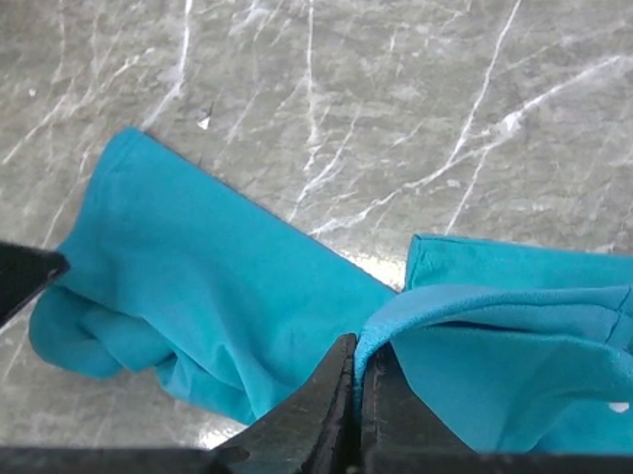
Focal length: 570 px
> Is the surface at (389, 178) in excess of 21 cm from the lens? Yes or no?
yes
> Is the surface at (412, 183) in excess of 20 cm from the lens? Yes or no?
yes
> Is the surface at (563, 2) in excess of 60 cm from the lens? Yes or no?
no
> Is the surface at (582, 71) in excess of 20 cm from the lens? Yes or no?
yes
